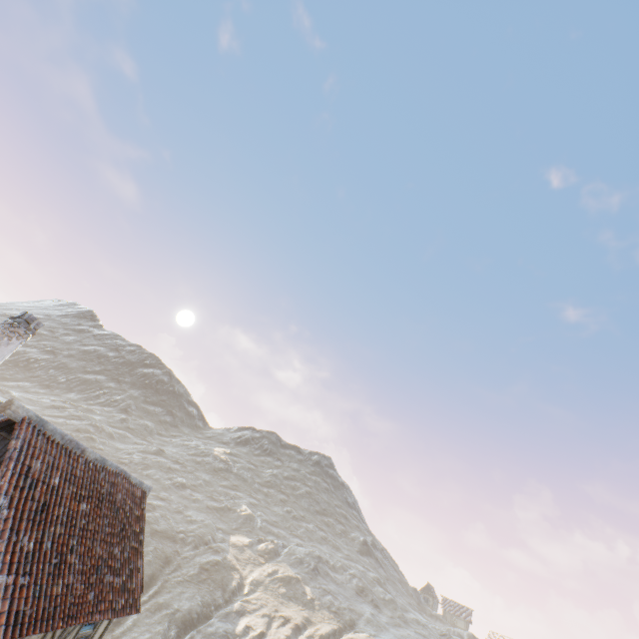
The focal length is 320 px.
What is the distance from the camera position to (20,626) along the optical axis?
19.8 ft

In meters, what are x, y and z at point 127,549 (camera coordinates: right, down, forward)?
(-6.39, 7.65, 10.62)

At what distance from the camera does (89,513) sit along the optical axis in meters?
8.95

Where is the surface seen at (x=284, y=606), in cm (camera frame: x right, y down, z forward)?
(-431, 3493, 3888)

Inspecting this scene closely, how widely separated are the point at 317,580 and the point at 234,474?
1407 inches

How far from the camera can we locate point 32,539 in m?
6.79

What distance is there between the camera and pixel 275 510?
2813 inches

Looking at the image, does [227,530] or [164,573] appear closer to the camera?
[164,573]

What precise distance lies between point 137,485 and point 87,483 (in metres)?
3.66

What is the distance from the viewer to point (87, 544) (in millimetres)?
8562

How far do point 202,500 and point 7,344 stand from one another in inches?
2354

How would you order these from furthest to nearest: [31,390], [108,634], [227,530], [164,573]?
[31,390] > [227,530] > [164,573] > [108,634]

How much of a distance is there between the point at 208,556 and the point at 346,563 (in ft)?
113

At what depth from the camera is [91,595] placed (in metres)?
8.31

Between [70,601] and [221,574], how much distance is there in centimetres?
3977

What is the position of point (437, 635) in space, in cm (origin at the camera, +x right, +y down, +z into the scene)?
(2016, 5384, 5444)

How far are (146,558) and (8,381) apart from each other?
2661 inches

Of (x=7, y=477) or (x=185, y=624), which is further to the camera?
(x=185, y=624)

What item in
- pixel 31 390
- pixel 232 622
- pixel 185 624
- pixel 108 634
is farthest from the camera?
pixel 31 390

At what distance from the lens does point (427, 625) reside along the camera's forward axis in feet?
186

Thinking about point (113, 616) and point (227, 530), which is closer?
point (113, 616)

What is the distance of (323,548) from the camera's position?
6519 cm

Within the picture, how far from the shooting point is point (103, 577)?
9.02m
